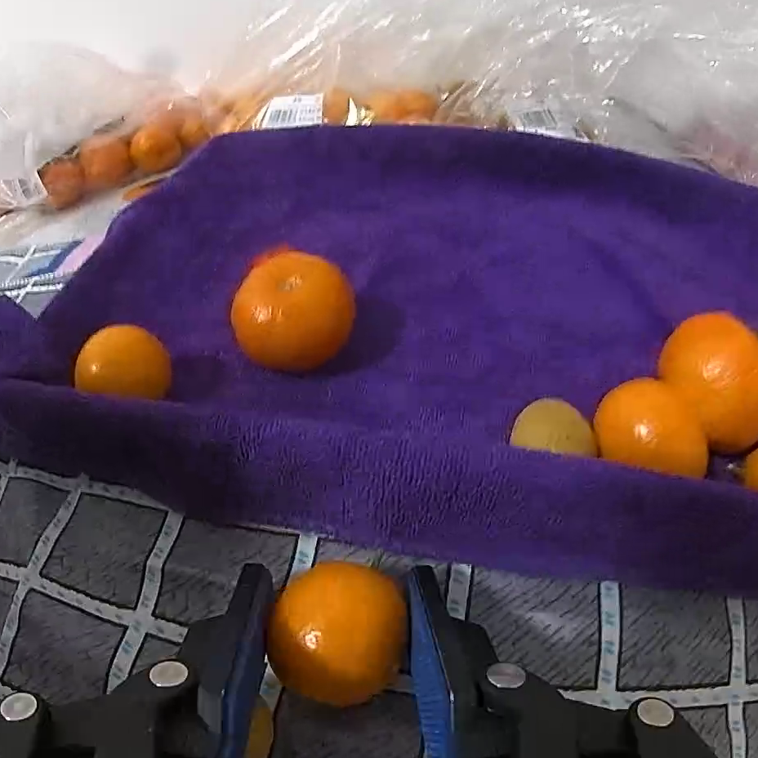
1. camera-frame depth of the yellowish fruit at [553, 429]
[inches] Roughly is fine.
5 inches
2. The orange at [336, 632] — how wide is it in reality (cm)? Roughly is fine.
3 centimetres
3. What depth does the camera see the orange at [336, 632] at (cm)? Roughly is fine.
10 centimetres
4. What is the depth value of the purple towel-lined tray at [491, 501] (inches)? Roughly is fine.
4 inches
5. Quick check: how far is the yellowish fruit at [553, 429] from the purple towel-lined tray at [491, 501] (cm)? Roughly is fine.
3 centimetres
